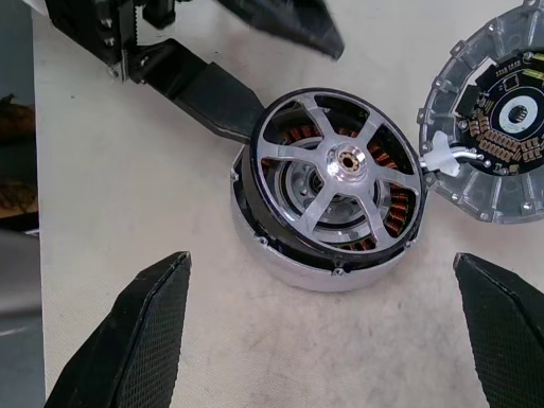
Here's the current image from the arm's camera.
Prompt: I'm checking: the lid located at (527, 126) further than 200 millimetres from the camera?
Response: No

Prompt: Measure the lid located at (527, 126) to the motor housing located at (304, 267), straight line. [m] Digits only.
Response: 0.104

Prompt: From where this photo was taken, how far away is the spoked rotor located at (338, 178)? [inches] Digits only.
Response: 6.7

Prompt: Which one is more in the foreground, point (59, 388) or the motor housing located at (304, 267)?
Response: point (59, 388)

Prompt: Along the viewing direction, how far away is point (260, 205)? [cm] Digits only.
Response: 16.6

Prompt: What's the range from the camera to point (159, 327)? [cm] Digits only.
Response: 8.1

